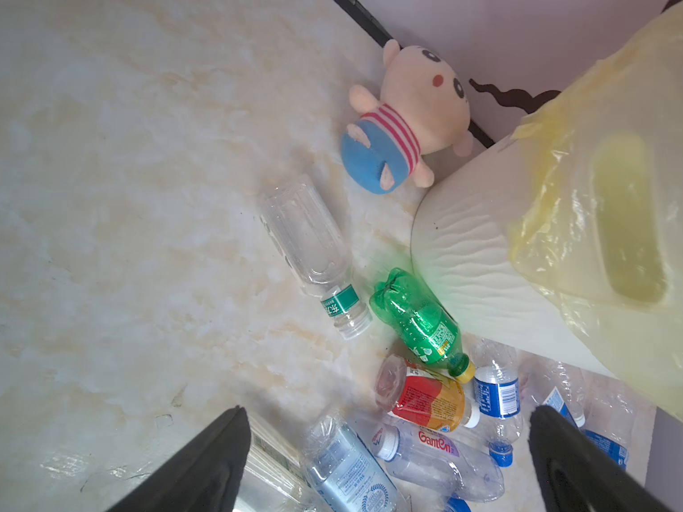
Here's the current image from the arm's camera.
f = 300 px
1. Would a person facing the camera need to reach to their left to get the cream ribbed bin located at (464, 260)?
Yes
2. If we cropped this photo down to only its left half, would the part of the cream ribbed bin located at (464, 260) still be in it?
No
